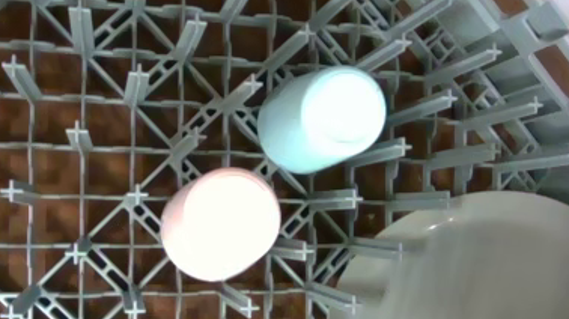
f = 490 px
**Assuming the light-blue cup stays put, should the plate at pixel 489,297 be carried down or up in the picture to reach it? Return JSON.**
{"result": "up"}

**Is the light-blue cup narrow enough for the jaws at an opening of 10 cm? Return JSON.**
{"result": true}

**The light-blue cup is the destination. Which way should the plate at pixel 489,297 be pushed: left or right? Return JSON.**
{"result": "left"}

